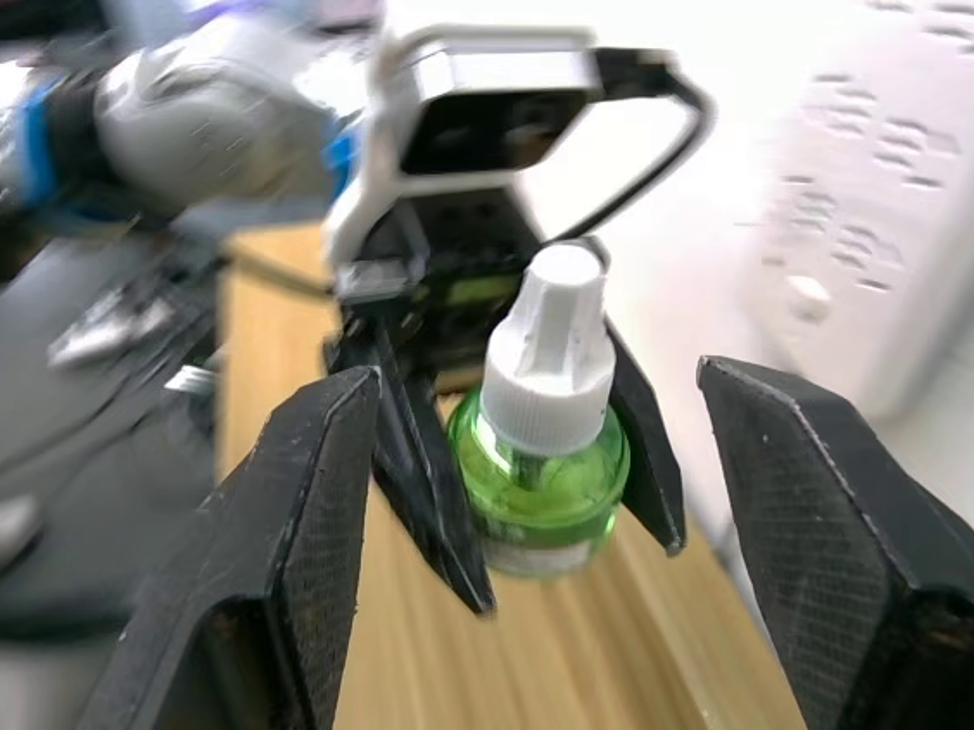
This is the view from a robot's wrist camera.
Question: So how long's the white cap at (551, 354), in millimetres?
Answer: about 42 millimetres

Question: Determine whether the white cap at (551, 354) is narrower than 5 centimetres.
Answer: yes

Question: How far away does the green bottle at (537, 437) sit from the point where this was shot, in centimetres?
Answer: about 13.3 centimetres

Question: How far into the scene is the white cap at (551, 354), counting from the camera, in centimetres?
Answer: about 12.6 centimetres

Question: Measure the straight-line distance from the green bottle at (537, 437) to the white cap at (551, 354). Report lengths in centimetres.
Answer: about 1.8 centimetres

